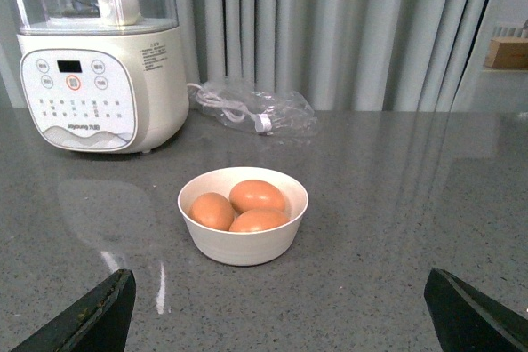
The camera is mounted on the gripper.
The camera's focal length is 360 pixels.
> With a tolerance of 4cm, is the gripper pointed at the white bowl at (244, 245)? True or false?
false
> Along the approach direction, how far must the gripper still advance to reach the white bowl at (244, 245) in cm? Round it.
15cm
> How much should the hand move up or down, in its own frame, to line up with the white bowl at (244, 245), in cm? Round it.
down 11cm
